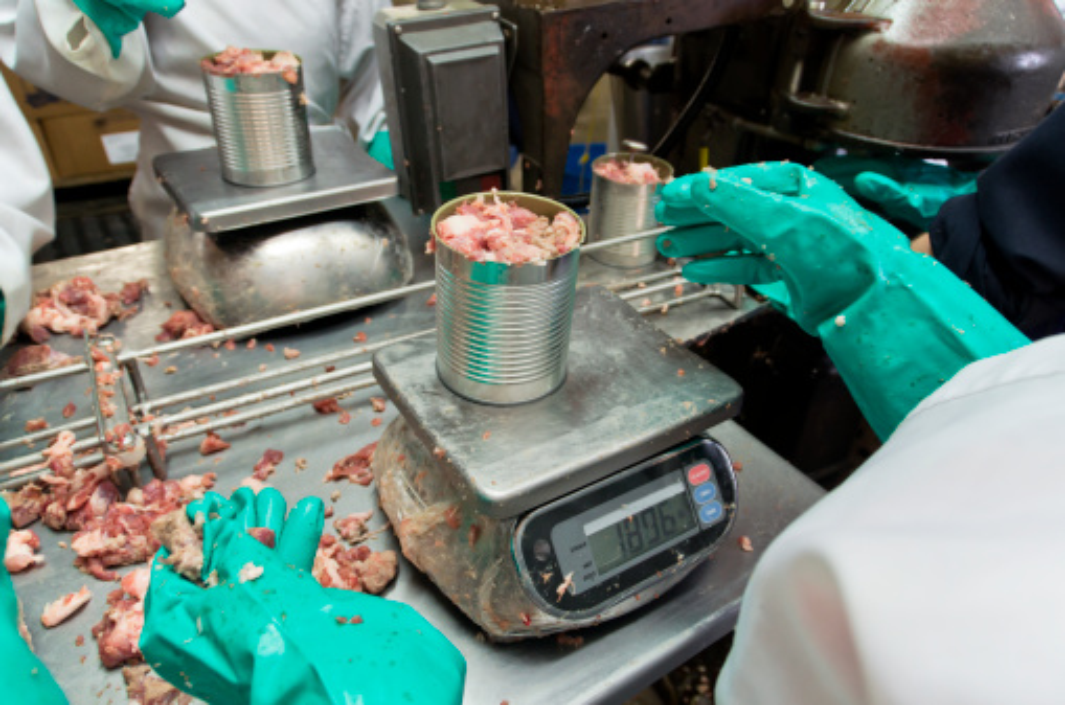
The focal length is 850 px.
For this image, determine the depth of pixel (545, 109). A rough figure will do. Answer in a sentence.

I'd say 82 cm.

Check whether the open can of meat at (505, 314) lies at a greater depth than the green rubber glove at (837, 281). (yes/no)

No

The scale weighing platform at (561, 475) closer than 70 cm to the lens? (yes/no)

Yes

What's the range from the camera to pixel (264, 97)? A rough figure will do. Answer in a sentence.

Pixel (264, 97) sits about 74 cm away.

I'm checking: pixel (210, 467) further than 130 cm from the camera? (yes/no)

No

